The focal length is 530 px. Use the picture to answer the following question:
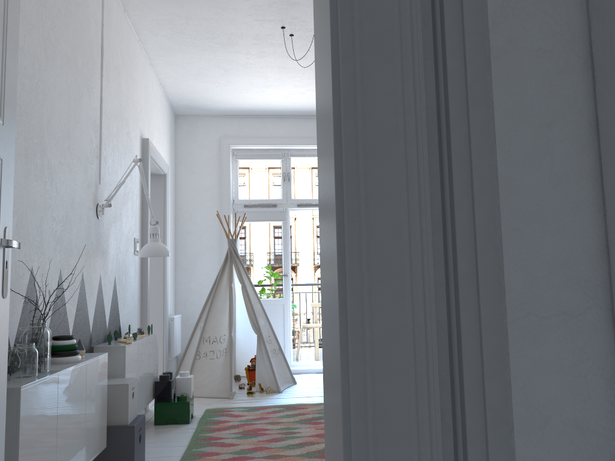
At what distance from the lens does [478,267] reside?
67cm

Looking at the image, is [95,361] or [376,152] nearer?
[376,152]

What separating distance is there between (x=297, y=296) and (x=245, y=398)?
2382 centimetres

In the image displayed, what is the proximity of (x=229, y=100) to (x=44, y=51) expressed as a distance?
334cm

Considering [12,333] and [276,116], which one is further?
[276,116]

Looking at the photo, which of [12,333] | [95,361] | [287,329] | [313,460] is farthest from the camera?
[287,329]

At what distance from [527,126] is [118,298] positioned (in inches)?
129

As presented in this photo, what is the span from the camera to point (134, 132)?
403 cm

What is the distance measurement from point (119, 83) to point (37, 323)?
2136 mm

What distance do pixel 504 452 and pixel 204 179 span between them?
5.60 m

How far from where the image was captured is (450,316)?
2.26ft

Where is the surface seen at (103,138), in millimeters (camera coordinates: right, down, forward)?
(-1238, -584, 3223)

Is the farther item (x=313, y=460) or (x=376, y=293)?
(x=313, y=460)

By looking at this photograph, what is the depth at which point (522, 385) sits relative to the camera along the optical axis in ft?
2.11

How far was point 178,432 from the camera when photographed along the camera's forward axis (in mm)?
3499

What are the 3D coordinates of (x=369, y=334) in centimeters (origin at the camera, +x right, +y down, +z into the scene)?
(7, 12, 64)

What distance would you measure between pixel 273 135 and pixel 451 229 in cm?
557

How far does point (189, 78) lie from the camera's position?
16.5 feet

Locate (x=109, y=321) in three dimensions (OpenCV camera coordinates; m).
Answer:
(-1.23, 0.54, 3.31)

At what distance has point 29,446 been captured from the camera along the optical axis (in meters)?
1.74

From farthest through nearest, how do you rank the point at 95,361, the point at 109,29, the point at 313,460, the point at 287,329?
1. the point at 287,329
2. the point at 109,29
3. the point at 313,460
4. the point at 95,361

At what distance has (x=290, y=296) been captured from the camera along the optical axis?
240 inches

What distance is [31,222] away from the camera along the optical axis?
220 cm
